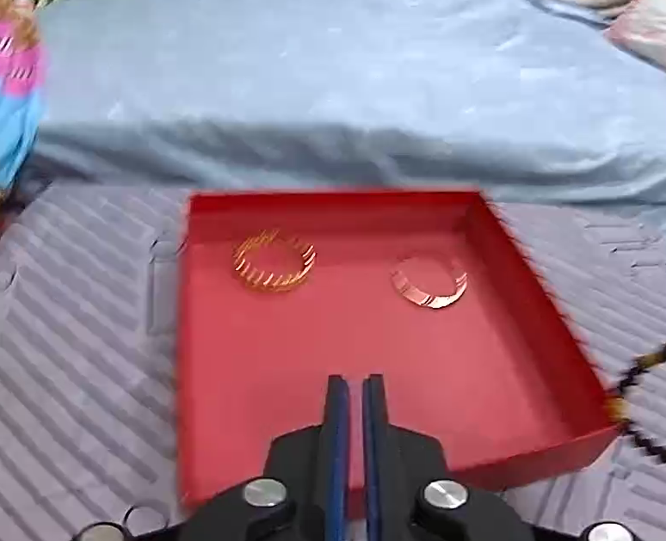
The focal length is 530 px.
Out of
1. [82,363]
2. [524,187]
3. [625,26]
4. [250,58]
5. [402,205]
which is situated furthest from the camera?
[625,26]

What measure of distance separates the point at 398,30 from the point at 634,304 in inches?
23.28

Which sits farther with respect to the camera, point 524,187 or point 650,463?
point 524,187

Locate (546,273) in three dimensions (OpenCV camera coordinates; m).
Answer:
(0.186, 0.004, 0.435)

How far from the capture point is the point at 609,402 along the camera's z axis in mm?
274

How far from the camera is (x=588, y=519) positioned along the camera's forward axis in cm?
26.9

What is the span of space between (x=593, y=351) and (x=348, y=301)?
0.195 meters

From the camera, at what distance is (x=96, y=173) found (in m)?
0.511

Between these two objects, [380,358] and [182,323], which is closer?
[182,323]

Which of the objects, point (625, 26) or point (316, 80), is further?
point (625, 26)

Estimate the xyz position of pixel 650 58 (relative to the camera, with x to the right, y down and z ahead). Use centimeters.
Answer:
(72.4, -48.1, 98.2)

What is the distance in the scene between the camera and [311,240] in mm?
433

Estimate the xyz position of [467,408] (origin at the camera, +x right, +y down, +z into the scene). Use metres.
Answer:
(0.086, 0.090, 0.326)

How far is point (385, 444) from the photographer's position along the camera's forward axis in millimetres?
92

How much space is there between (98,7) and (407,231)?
0.715m

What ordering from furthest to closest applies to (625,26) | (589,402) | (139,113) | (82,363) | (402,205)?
(625,26) > (139,113) > (402,205) > (82,363) > (589,402)

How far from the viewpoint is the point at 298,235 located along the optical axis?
1.407ft

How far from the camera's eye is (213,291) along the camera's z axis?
0.381m

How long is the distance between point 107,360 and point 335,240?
0.207 meters

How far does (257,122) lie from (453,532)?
49.2 centimetres

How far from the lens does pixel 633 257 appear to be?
47.0cm

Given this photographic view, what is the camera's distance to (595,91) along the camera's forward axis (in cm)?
74.0

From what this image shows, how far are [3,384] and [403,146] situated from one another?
434 millimetres
